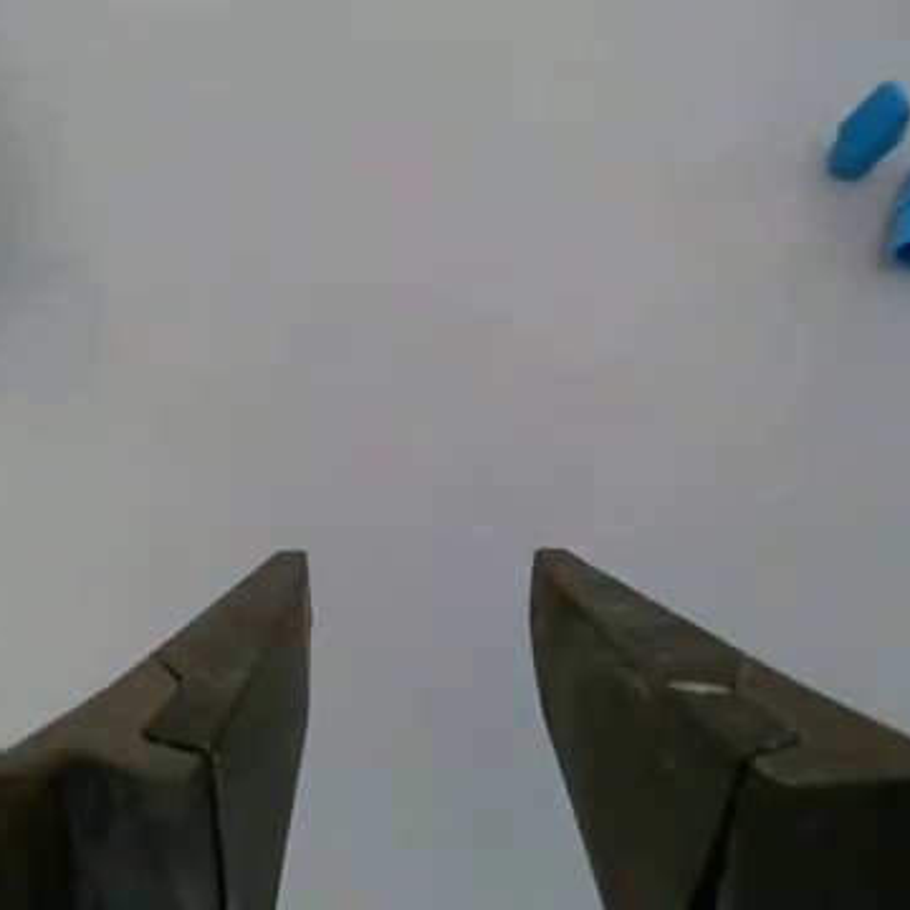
Right or left: which way to slide the gripper toward the blue cap at pixel [870, 135]?
=> Right.
In the gripper's frame of reference, is the blue cap at pixel [870, 135] up or down from the jaws' axis, and how much?
=> Up by 5.7cm.
Going 3cm along the direction the fingers point: short of the blue cap at pixel [870, 135] still?
=> Yes.
